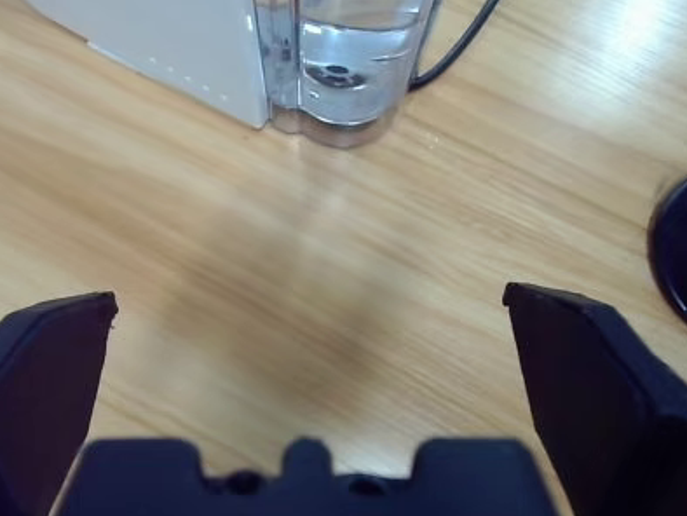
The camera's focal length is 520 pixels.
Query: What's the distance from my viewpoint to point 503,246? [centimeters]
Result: 30.8 cm
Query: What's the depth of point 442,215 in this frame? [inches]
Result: 12.3 in
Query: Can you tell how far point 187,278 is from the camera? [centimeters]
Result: 29.0 cm
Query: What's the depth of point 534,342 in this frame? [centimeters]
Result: 11.5 cm
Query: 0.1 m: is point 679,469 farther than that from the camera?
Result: no
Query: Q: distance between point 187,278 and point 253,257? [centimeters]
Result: 3.9 cm
